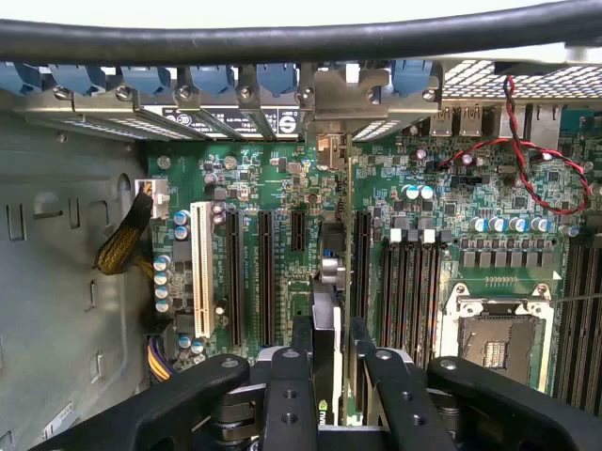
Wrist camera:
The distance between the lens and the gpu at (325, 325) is 13.6 cm.
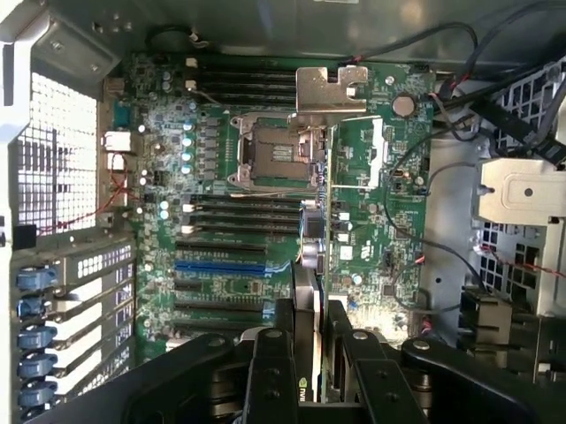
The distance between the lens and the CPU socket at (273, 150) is 33.7 cm.
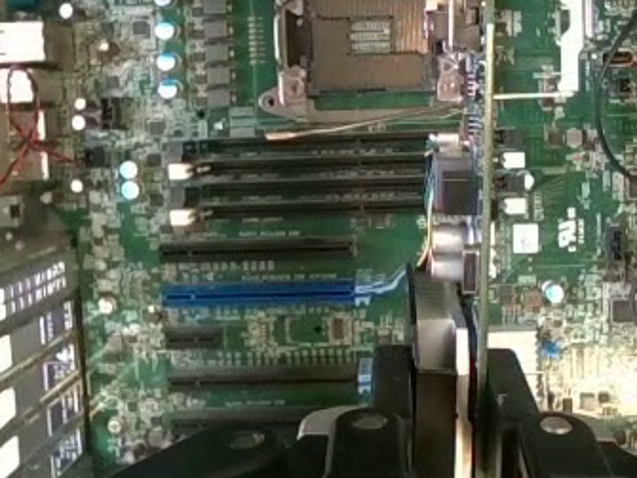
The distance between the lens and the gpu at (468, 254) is 14.7 cm.
